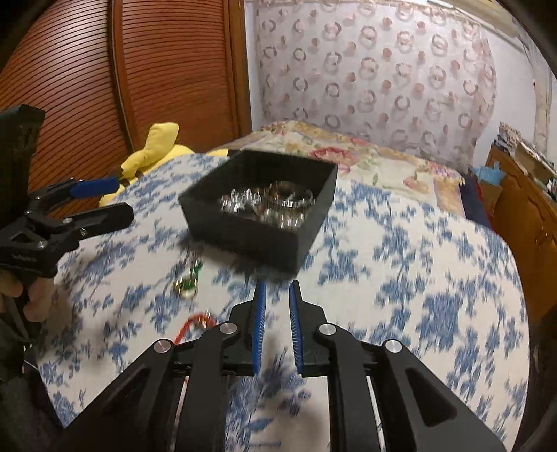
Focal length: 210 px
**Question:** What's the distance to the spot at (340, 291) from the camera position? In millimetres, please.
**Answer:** Somewhere near 176 millimetres.

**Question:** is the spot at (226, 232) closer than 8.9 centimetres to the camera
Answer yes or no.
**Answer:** No.

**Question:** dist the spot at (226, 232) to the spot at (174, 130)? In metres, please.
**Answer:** Around 0.613 metres.

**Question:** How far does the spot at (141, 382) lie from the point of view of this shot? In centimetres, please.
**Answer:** The depth is 4.6 centimetres.

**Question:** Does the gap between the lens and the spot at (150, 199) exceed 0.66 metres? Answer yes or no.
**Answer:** No.

